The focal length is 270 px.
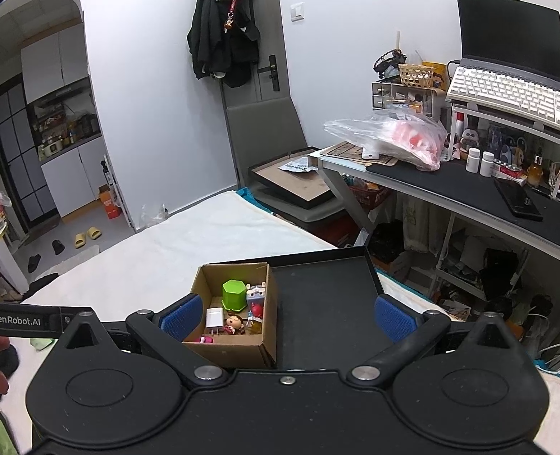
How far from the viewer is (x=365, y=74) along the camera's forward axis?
882 millimetres

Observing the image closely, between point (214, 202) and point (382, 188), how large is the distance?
62.6cm

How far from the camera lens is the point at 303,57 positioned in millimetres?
1077

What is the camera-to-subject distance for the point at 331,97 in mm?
1074

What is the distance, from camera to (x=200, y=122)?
1765 millimetres

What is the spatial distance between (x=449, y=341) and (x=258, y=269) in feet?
1.590

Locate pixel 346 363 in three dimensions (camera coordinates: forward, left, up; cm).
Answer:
(42.6, -11.7, -24.4)

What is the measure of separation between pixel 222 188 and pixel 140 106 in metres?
0.918

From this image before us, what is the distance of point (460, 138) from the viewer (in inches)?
22.64

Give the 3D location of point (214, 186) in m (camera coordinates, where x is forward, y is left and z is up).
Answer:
(2.025, 0.509, 0.321)

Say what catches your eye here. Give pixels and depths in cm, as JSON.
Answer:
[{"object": "grey chair", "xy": [266, 137], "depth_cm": 118.7}, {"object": "tray", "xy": [323, 303], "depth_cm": 55.0}, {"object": "desk", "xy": [460, 195], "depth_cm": 42.3}]

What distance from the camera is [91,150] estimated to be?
7.245ft

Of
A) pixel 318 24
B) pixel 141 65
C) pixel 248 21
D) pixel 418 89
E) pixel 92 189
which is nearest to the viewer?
pixel 418 89

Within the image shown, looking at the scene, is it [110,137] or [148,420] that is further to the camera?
[110,137]

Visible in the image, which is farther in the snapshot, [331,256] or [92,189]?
[92,189]

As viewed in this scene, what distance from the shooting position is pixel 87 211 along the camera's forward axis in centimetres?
234.0

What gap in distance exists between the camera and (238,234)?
2.684 feet

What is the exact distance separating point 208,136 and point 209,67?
57.8 centimetres
